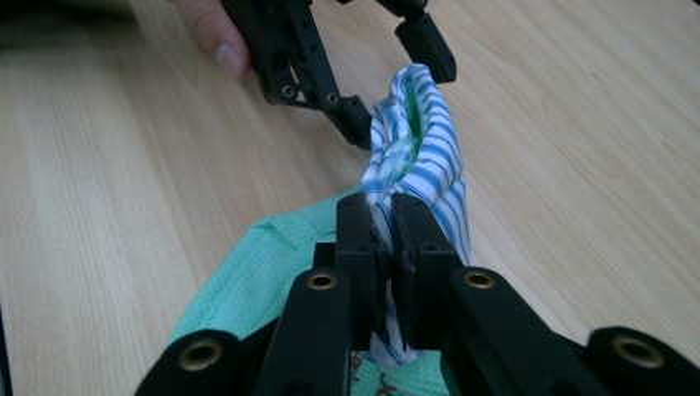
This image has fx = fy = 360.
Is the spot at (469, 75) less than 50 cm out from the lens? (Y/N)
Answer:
Y
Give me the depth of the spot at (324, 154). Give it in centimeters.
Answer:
23.0 cm
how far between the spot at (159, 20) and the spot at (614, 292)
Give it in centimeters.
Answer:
35.8 cm
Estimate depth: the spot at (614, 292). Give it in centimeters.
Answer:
20.8 cm
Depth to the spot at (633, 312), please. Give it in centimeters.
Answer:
20.4 cm
